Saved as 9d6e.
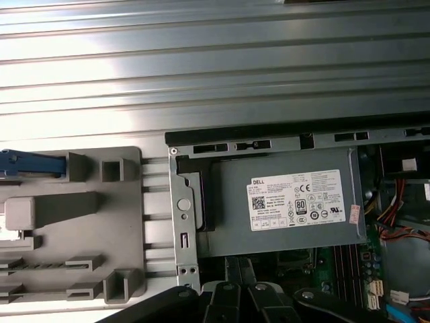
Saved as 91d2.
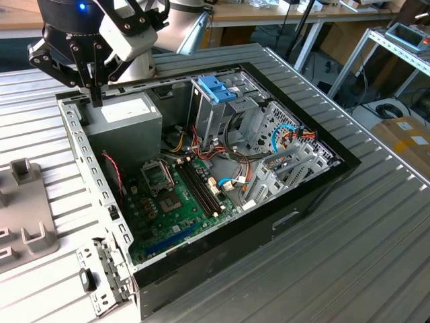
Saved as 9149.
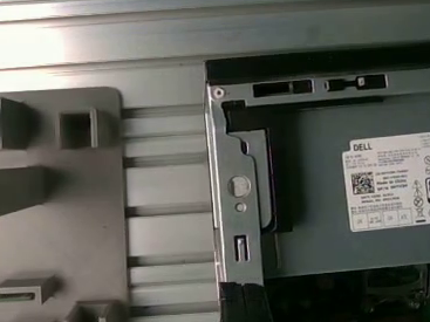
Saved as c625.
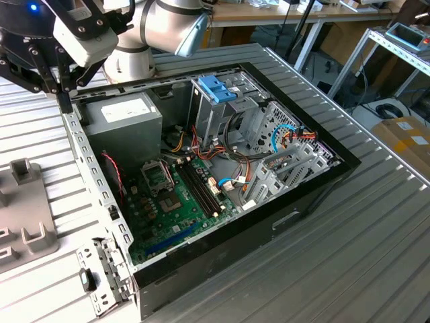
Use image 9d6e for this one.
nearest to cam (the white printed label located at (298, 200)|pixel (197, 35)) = white printed label located at (298, 200)
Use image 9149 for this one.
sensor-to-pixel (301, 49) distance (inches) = 15
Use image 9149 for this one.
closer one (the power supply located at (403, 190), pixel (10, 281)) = power supply located at (403, 190)
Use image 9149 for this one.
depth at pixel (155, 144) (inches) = 15
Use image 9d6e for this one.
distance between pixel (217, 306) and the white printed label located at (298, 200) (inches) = 6
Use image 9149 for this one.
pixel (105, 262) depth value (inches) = 15
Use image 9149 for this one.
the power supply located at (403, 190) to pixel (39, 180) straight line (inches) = 10
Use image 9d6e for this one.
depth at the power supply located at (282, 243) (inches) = 8
